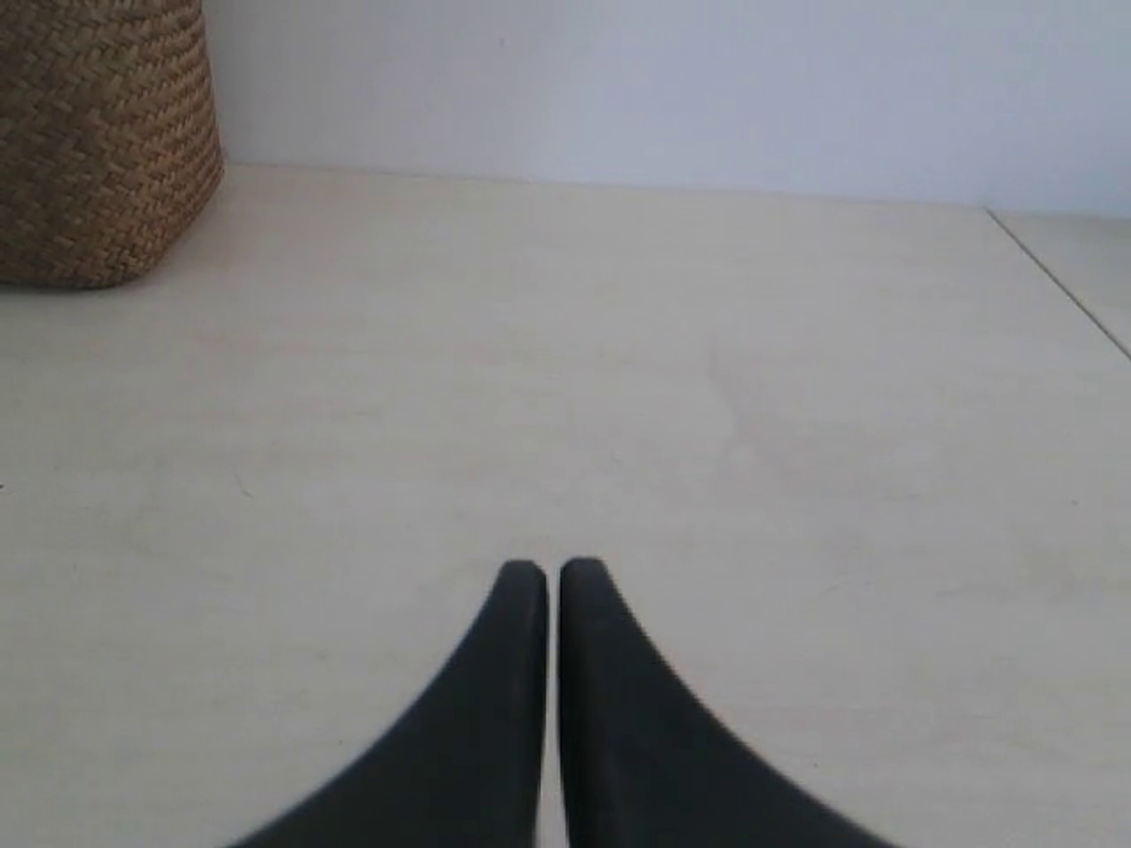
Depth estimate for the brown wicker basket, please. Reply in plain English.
Measured from the camera, the brown wicker basket is 45.4 centimetres away.
